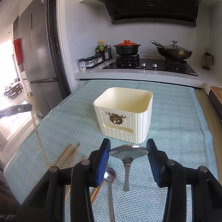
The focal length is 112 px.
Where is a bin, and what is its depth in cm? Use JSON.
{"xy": [124, 112], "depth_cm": 28.2}
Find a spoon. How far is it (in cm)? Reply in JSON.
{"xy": [127, 153], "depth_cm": 10.2}
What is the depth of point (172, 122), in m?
0.41
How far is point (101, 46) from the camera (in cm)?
106.0
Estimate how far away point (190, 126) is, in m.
0.39
